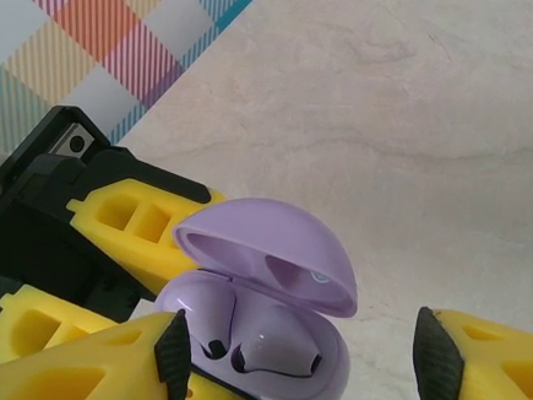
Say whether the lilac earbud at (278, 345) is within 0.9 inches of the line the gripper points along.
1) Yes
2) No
1
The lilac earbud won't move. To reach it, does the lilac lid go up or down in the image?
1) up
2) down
2
